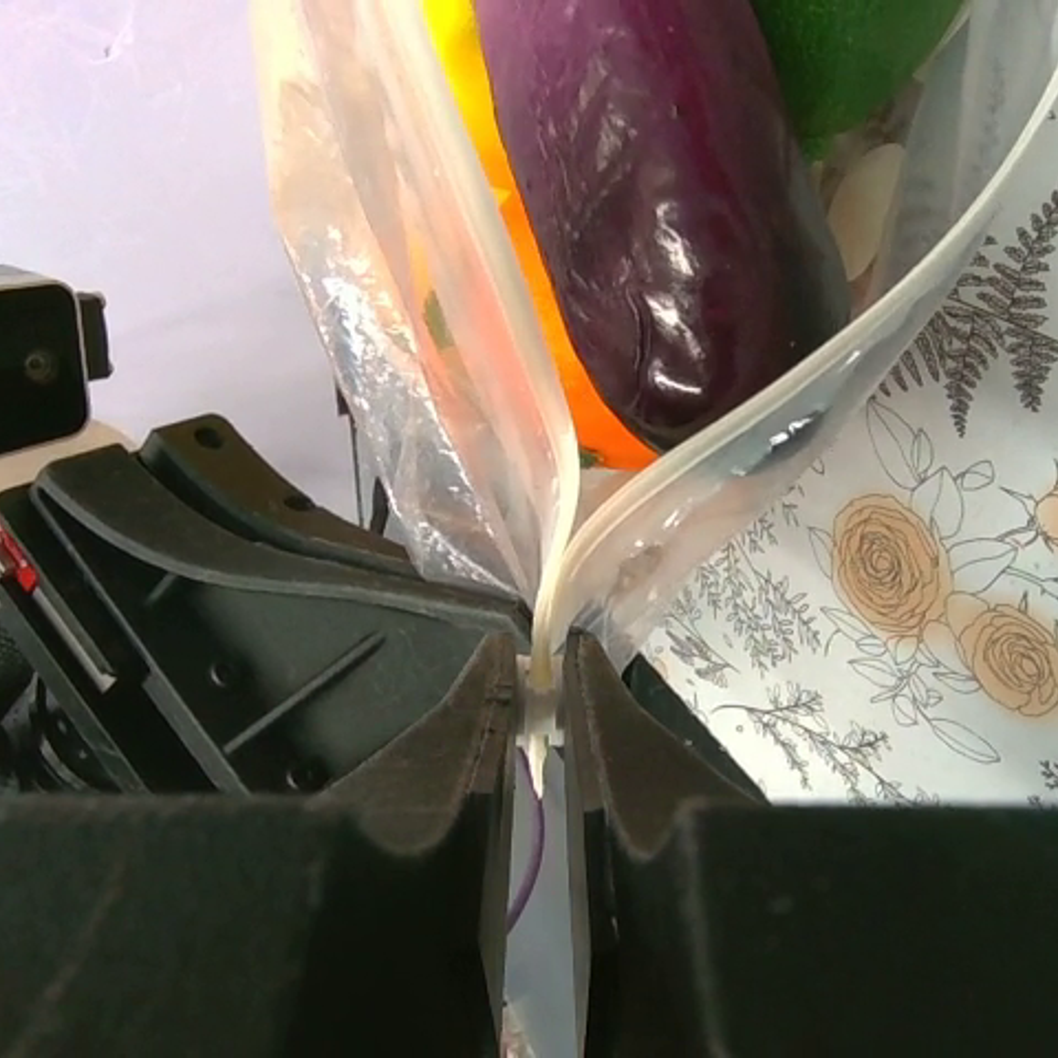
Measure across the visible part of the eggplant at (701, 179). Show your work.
Actual size ≈ 4.4 cm
Edges: (537, 237), (799, 146)
Apparent size = √((799 - 537)² + (237 - 146)²) = 277 px
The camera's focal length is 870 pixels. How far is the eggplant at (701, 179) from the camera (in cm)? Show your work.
Distance = focal length × actual size / apparent size = 870 × 4.4 / 277 = 13.8 cm
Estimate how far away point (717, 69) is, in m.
0.126
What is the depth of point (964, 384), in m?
0.198
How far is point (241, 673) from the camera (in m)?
0.186
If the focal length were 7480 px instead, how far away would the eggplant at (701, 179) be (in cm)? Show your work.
Distance = focal length × actual size / apparent size = 7480 × 4.4 / 277 = 118.8 cm
